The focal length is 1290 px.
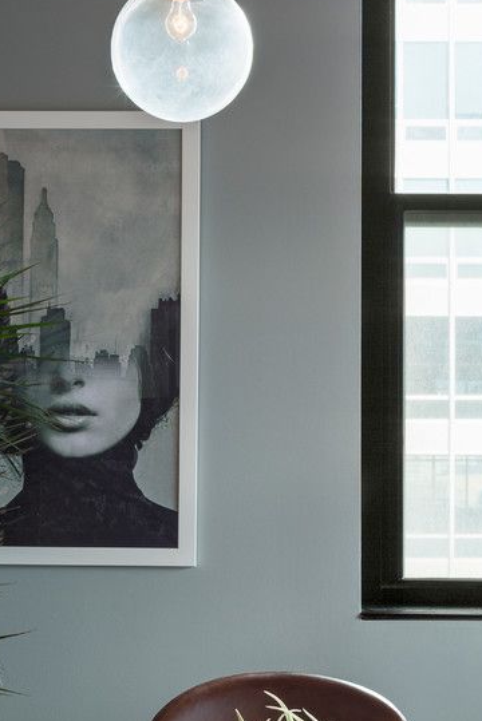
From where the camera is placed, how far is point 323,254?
3.54 metres

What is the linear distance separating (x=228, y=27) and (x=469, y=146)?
1549mm

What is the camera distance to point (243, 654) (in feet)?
11.5

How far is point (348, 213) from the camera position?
3534 millimetres

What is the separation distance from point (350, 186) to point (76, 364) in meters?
0.89

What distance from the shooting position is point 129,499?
3.52m

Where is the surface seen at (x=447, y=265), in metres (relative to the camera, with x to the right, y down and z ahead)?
(0.58, -0.27, 3.59)

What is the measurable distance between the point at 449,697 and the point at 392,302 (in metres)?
1.07

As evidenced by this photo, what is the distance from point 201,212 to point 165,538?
893 mm

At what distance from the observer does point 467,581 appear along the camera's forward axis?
3.58 meters

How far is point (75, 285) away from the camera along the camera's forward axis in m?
3.54

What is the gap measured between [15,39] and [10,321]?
2.58 ft

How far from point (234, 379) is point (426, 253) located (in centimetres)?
64

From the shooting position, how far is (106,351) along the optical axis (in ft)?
11.6

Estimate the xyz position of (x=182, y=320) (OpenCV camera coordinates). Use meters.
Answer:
(-0.16, -0.11, 3.52)

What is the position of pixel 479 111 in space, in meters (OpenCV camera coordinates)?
(0.67, -0.70, 3.59)

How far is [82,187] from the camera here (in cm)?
355

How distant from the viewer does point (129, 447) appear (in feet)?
11.6
